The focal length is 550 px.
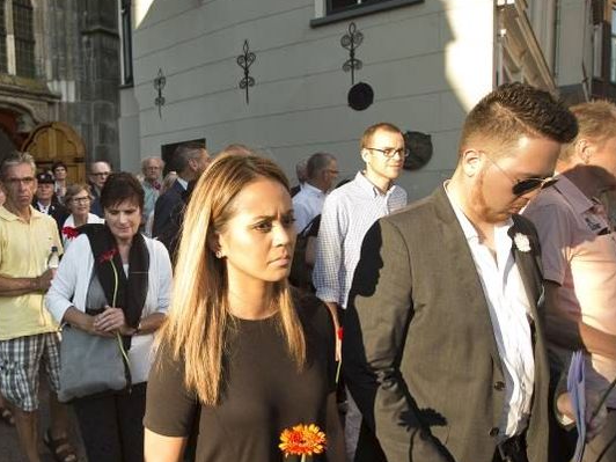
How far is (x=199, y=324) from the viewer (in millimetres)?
1448

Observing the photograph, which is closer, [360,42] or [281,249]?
[281,249]

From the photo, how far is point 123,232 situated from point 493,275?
1.64 metres

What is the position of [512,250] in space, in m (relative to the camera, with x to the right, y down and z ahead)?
(0.60, 0.06, 1.81)

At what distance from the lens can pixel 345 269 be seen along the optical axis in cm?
363

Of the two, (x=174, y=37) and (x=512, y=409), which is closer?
(x=512, y=409)

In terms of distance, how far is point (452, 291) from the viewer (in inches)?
64.2

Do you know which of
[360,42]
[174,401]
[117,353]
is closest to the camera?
[174,401]

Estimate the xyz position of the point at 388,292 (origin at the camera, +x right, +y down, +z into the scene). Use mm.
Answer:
(217, 175, 1629)

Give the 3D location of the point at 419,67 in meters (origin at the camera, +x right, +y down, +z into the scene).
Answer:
(1.25, -1.91, 6.76)

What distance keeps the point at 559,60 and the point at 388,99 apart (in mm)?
9177

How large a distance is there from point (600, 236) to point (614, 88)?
79.6ft

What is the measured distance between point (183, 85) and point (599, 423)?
774cm

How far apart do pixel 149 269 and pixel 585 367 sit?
179 cm

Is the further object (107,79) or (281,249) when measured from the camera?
(107,79)

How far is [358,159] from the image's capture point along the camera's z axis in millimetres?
7197

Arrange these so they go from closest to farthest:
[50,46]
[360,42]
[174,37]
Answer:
[360,42]
[174,37]
[50,46]

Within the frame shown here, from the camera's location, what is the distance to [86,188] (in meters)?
4.50

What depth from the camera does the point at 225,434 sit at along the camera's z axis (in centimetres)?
142

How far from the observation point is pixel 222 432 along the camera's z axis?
1419mm

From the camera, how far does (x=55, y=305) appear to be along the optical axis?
95.1 inches

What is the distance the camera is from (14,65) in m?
13.0

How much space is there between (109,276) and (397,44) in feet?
17.8
